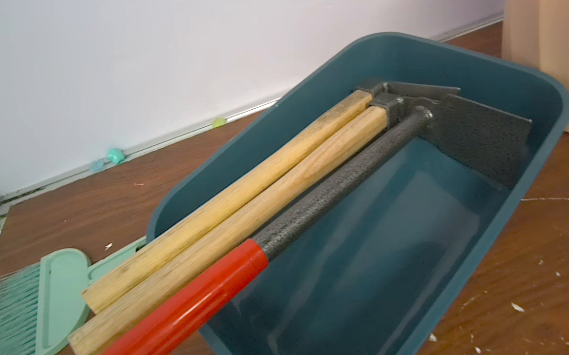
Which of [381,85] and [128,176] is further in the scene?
[128,176]

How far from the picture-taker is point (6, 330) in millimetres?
381

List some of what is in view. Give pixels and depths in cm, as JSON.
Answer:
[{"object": "red grip", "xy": [188, 313], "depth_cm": 21.9}, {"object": "storage box", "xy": [368, 267], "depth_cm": 29.1}]

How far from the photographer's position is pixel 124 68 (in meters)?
0.459

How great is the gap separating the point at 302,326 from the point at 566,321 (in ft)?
0.671

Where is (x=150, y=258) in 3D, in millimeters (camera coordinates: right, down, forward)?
(-98, 57, 264)

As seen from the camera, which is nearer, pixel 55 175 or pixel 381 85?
pixel 381 85

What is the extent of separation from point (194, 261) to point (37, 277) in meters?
0.268

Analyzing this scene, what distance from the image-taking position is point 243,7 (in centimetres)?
43.1

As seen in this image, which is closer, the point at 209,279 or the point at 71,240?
the point at 209,279

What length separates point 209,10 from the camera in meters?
0.428

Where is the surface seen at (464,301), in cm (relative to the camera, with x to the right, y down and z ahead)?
(14.7, 9.5, 24.8)

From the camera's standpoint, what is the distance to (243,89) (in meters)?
0.512

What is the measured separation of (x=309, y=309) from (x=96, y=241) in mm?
285

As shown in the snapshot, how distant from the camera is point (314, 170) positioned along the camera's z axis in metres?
0.309

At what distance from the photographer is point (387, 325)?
0.841ft

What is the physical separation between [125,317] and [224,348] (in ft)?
0.216

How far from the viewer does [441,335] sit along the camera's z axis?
0.787 ft
